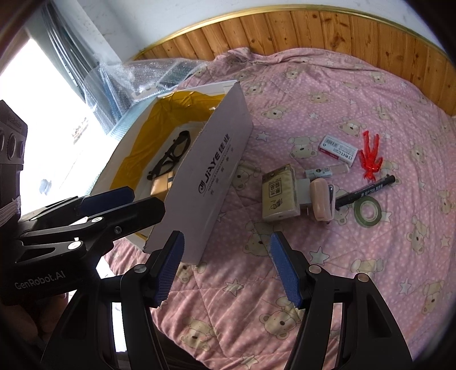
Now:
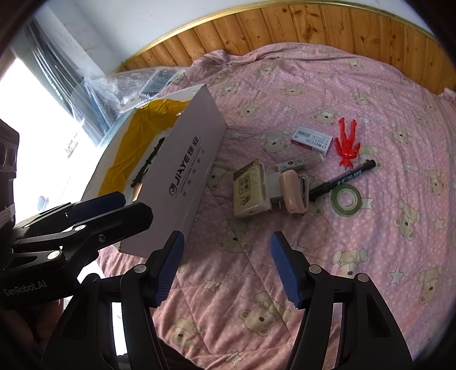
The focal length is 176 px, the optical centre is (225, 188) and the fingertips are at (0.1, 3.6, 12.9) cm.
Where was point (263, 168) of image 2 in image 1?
[294, 173]
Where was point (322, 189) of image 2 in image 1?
[347, 199]
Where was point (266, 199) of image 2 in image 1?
[297, 205]
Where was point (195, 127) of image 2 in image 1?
[228, 124]
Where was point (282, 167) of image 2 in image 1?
[310, 174]
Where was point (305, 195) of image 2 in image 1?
[332, 204]
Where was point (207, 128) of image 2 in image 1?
[237, 126]
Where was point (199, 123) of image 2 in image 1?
[231, 120]
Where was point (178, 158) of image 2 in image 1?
[209, 155]
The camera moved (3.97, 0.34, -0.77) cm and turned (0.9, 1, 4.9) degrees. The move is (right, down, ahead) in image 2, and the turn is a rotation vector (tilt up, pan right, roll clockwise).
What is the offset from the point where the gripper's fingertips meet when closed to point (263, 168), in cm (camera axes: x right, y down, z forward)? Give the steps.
In image 1: (294, 173)
Lens distortion: too large to triangulate
Estimated depth ≈ 26.0 cm
Right of the camera = (x − centre x) × depth / focal length = (263 − 225) × 26.0 / 176 = 5.6 cm
Down from the camera = (y − centre y) × depth / focal length = (168 − 188) × 26.0 / 176 = -3.0 cm
From the fingertips = (right, down, depth) − fingertips = (5.6, -3.0, 26.0) − (0.1, 3.6, 12.9) = (5.5, -6.6, 13.1) cm
Would closing now pinch that exact spot? no
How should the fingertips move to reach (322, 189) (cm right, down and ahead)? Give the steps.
In image 1: (347, 199)
Lens distortion: too large to triangulate
Estimated depth ≈ 22.9 cm
Right of the camera ≈ 14.2 cm
Down from the camera ≈ 0.1 cm
From the fingertips = (right, down, depth) − fingertips = (14.2, 0.1, 22.9) − (0.1, 3.6, 12.9) = (14.1, -3.5, 10.0) cm
Would closing now pinch that exact spot? no
